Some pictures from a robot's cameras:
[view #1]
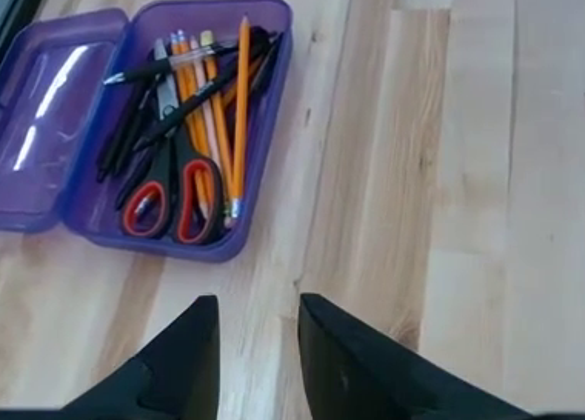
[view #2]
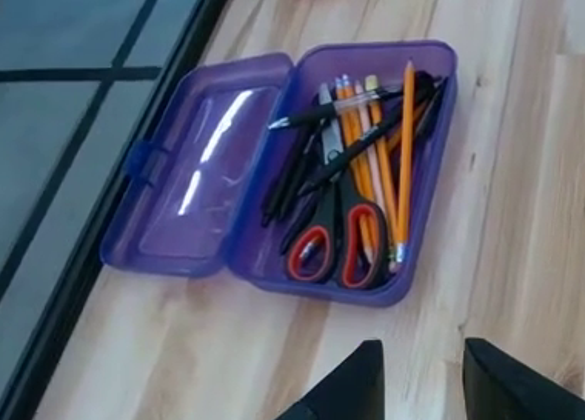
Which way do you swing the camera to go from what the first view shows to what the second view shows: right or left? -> left
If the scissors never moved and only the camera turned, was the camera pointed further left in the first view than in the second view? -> no
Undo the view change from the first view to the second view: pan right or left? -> right
